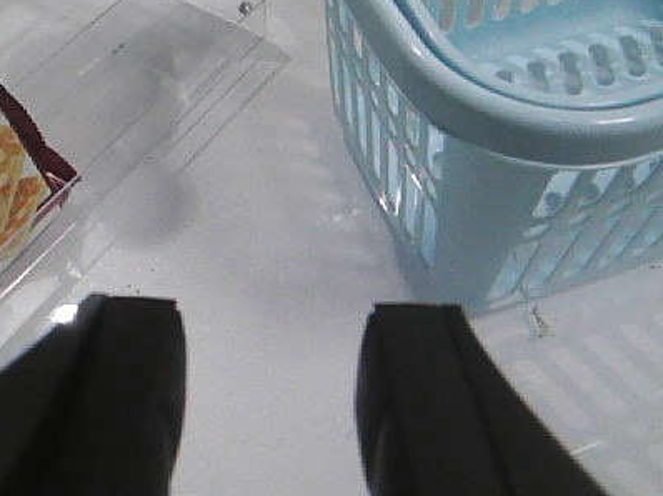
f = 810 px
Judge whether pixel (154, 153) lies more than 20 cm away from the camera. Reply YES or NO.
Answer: YES
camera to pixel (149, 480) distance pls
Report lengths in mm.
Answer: Around 80 mm.
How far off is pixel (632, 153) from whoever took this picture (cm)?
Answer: The depth is 25.9 cm.
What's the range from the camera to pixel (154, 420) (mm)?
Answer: Roughly 89 mm.
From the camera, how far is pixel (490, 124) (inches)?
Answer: The camera is 9.9 in from pixel (490, 124).
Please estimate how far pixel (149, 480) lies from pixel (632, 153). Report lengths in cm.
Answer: That's roughly 21.6 cm.
